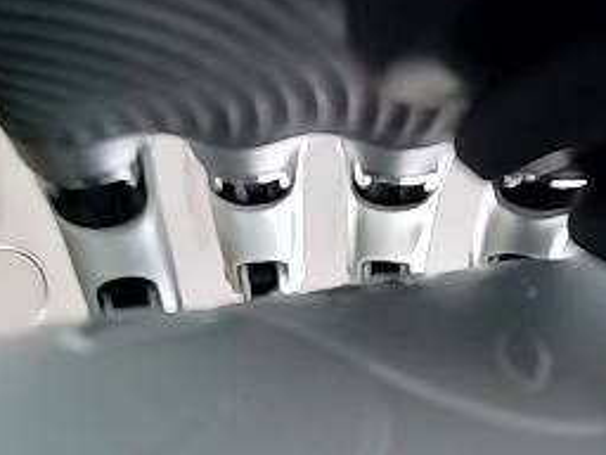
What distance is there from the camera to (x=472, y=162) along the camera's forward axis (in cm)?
7.6

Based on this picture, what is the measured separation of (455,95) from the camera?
7.2cm

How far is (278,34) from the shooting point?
2.97 inches

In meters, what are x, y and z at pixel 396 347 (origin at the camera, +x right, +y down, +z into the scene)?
(0.011, 0.014, 0.086)

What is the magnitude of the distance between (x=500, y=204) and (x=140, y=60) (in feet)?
0.195

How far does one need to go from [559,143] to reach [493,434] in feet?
0.109

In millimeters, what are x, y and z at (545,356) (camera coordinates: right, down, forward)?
(29, 15, 87)

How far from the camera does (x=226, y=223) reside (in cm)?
14.2

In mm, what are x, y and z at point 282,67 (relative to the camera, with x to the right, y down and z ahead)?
(-2, -15, 79)

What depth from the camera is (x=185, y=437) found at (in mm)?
77

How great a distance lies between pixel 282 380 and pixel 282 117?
2.9cm

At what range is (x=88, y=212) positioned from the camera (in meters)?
0.114

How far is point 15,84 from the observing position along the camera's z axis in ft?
0.272

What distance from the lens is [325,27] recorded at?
0.073 m

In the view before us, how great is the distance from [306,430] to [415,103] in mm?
36

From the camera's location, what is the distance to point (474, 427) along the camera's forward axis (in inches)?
3.11

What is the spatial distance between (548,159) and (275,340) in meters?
0.037
